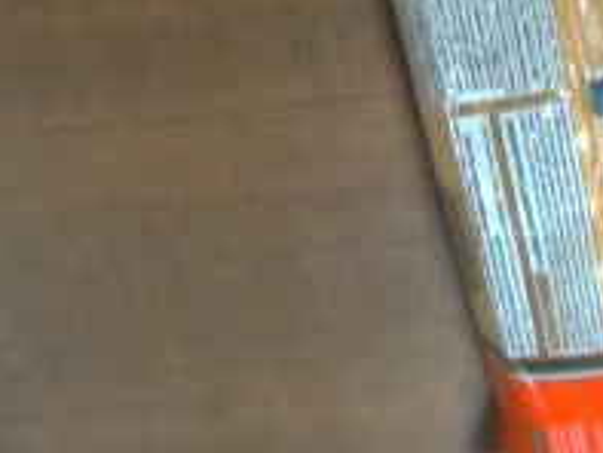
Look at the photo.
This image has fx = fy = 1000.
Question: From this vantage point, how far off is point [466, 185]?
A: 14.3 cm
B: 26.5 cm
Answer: B: 26.5 cm

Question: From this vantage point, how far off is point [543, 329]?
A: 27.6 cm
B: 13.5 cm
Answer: A: 27.6 cm

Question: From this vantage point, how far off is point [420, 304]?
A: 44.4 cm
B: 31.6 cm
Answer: B: 31.6 cm

